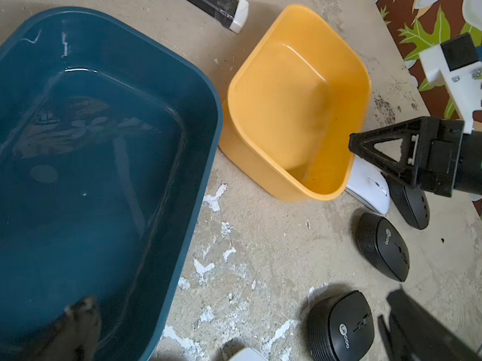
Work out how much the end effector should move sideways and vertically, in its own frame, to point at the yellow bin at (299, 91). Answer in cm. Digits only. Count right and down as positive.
+7.6, +4.3
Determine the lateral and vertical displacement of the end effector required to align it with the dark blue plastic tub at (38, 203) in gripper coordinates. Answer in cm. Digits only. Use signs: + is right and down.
-16.4, +5.5
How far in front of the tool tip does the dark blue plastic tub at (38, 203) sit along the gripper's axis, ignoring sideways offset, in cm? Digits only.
12.5
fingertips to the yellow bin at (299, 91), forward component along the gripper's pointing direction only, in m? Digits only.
0.359
